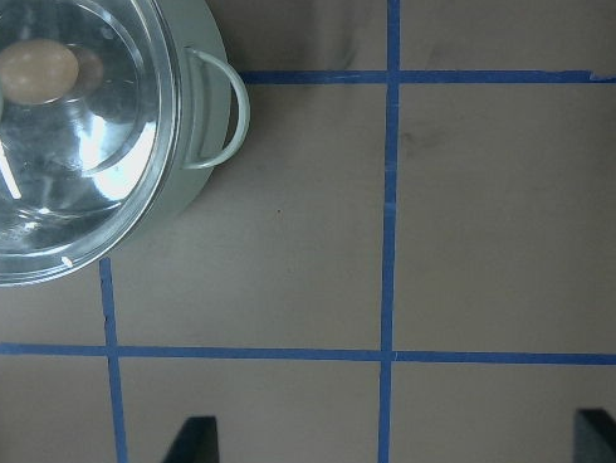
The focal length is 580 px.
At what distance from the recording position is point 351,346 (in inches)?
20.28

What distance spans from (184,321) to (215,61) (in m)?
0.26

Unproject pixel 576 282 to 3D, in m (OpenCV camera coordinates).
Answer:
(0.227, 0.043, 0.478)

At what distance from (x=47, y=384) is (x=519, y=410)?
1.407ft

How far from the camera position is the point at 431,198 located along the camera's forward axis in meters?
0.47

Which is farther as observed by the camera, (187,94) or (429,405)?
(429,405)

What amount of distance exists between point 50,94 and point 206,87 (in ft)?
0.40

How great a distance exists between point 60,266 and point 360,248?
0.23 meters

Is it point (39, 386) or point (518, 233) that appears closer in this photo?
point (518, 233)

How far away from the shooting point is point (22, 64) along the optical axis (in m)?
0.41

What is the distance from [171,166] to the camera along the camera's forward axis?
35.0cm

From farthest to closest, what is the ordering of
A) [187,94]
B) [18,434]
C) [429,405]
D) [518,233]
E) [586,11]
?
[18,434] → [429,405] → [518,233] → [586,11] → [187,94]

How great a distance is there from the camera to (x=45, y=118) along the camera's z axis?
1.404 ft

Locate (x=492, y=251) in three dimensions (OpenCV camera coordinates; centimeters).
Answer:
(15.4, 1.7, 47.9)

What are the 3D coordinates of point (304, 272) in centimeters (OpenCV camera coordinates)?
(-0.2, 3.5, 50.1)

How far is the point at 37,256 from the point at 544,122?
1.247 ft

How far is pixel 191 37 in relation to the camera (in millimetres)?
355

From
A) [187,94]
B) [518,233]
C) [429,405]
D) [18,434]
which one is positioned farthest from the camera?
[18,434]

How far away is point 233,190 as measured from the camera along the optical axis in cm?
48.8

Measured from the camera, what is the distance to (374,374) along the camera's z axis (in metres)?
0.52

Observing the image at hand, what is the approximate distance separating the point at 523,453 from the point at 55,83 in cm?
49.4

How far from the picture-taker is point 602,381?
1.637 ft

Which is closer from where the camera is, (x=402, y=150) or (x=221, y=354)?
(x=402, y=150)
